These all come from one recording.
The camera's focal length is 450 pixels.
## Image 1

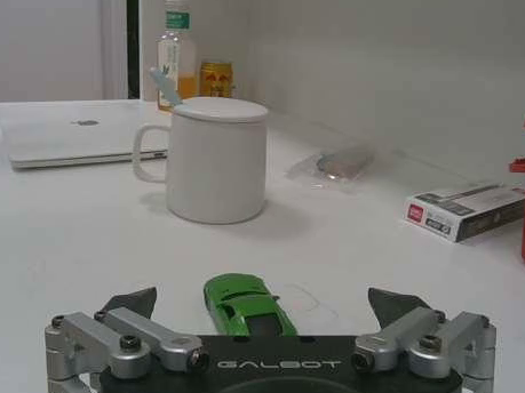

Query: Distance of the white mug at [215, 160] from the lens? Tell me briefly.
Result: That's 36.7 cm.
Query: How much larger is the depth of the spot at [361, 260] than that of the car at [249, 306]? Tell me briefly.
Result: Depth difference is 11.3 cm.
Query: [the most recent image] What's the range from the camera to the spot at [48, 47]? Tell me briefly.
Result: Close to 218.7 cm.
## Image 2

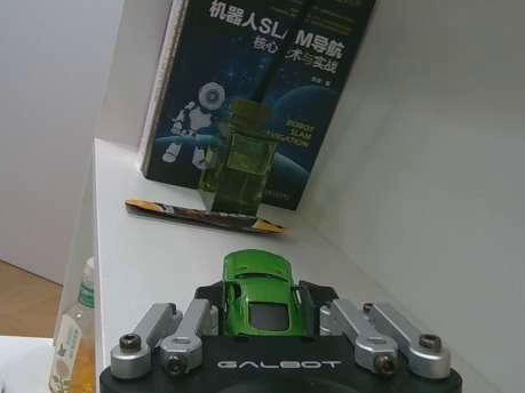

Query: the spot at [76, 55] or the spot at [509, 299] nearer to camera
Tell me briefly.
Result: The spot at [509, 299].
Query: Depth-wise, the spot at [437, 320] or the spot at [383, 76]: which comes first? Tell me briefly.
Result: The spot at [437, 320] is the nearer one.
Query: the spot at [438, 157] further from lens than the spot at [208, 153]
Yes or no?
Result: No
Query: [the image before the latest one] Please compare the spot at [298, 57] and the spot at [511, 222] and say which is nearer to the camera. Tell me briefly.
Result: The spot at [511, 222] is nearer.
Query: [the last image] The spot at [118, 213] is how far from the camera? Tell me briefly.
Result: Its depth is about 37.2 cm.
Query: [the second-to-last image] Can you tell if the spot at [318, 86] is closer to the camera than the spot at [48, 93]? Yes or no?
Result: Yes
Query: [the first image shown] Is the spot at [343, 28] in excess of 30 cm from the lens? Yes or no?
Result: Yes
